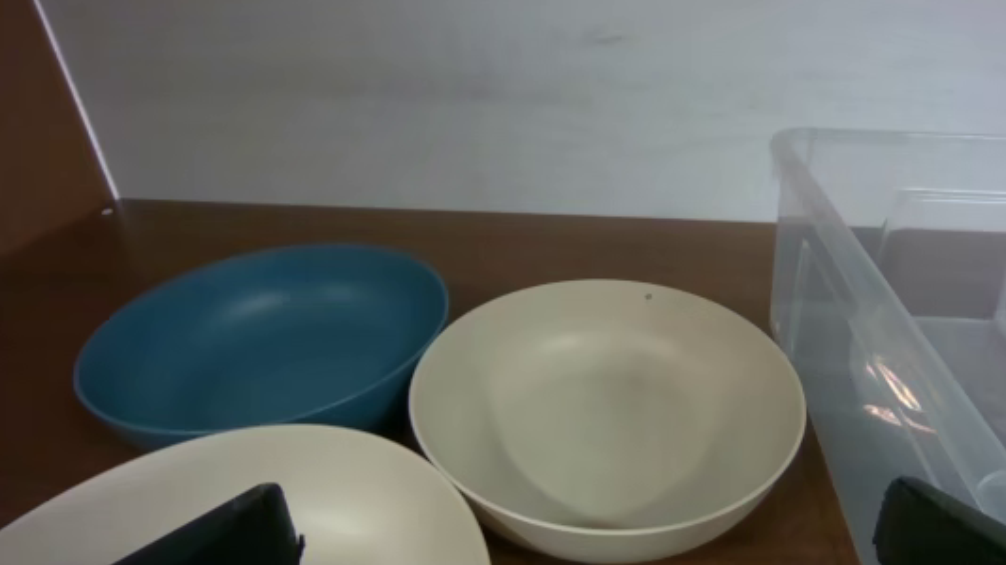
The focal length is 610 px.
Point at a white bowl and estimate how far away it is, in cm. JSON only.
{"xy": [605, 402], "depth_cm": 37.1}
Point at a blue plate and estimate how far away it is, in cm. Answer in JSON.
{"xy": [283, 336], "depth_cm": 42.6}
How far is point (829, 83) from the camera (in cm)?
54.8
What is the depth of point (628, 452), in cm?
33.6
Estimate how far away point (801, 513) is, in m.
0.30
